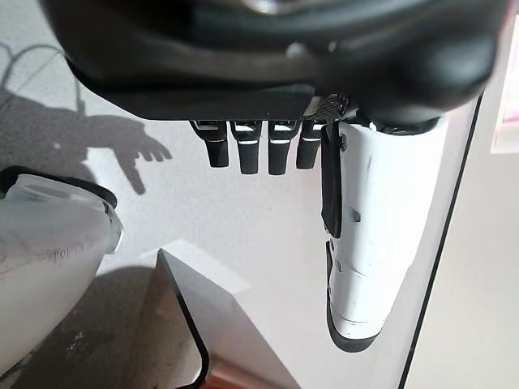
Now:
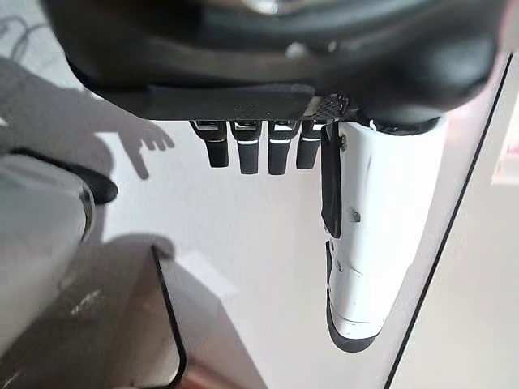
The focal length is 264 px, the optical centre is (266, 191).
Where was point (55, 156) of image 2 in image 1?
[51, 171]
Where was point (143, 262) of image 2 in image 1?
[152, 268]
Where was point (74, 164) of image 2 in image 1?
[69, 176]
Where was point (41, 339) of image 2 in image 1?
[59, 356]
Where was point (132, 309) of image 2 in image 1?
[146, 318]
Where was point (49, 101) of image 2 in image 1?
[38, 117]
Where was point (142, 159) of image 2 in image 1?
[138, 166]
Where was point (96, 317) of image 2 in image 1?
[111, 329]
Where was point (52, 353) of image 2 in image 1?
[71, 369]
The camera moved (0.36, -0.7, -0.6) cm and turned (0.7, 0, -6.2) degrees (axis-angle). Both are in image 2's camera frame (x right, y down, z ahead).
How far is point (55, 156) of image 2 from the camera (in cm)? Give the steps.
Match in image 1: (51, 171)
Lens distortion: small
Corrected for the turn = (51, 171) rotated by (-0.7, 0, 6.2) degrees = (55, 151)
Parallax in y = 151 - 156 = -5 px, too small to triangulate
Estimated depth ≈ 51.6 cm
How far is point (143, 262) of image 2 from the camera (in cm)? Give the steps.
Match in image 1: (152, 268)
Lens distortion: small
Corrected for the turn = (152, 268) rotated by (-0.7, 0, 6.2) degrees = (144, 259)
Parallax in y = 259 - 262 = -3 px, too small to triangulate
Estimated depth ≈ 64.6 cm
